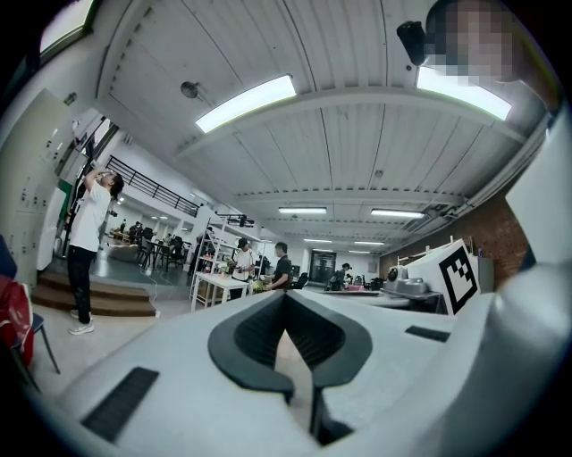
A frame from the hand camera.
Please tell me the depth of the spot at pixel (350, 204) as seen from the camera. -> 319.2 cm.
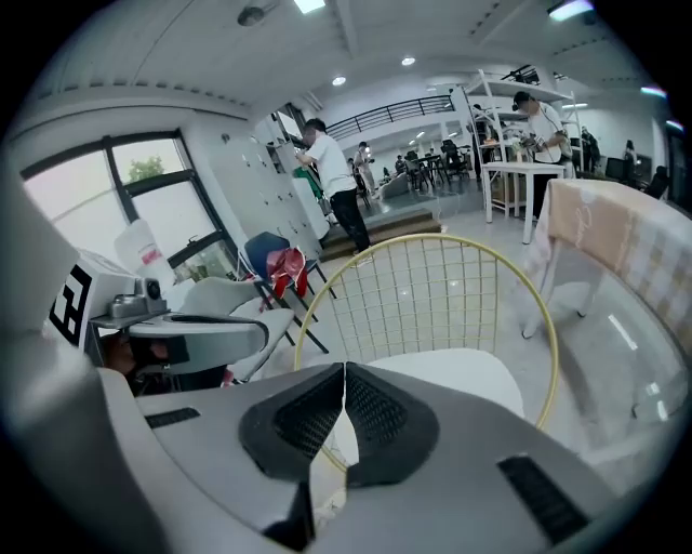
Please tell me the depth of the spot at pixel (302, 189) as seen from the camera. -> 219.4 cm.
